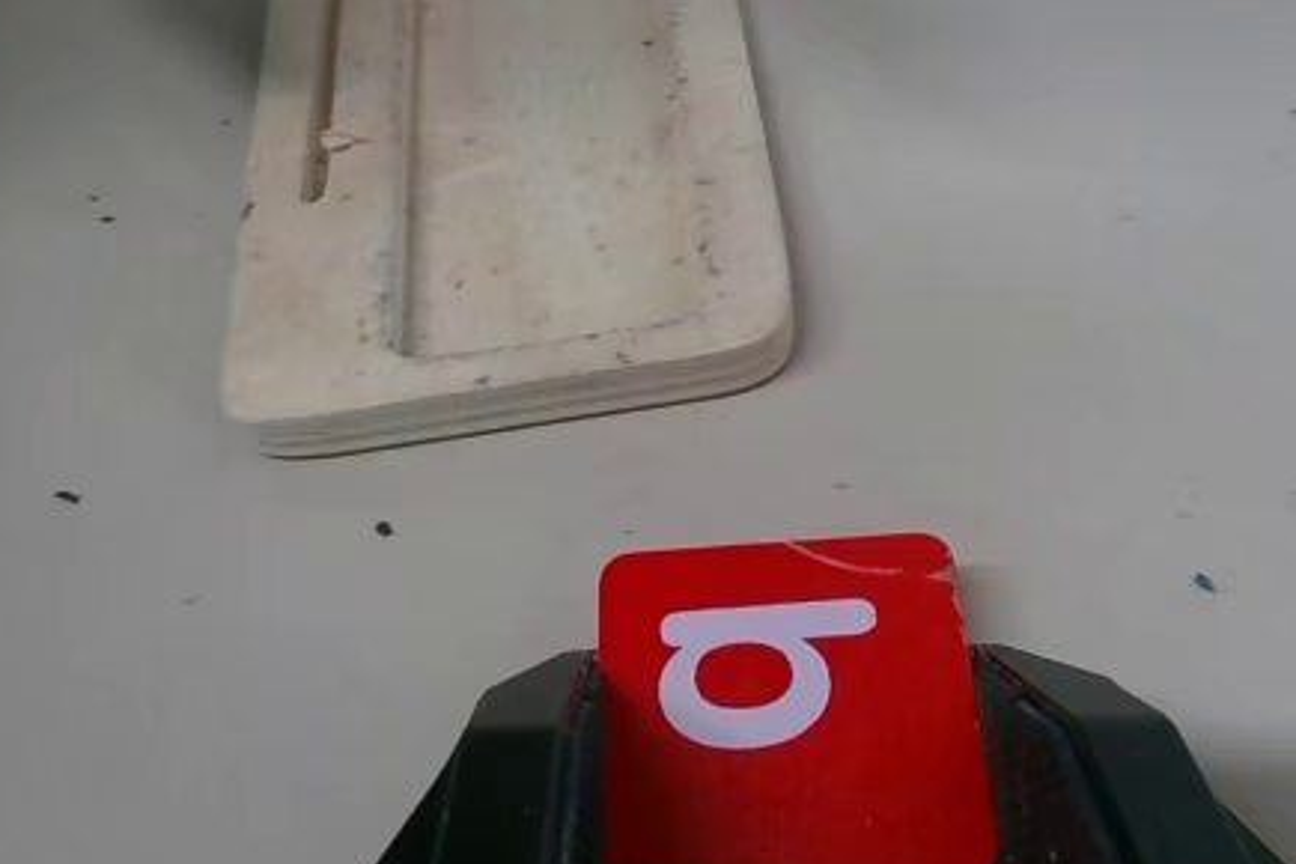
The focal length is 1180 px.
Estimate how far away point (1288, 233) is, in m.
0.122
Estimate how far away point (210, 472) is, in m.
0.124
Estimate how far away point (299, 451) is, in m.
0.123
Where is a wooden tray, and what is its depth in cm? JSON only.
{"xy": [513, 183], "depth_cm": 14.0}
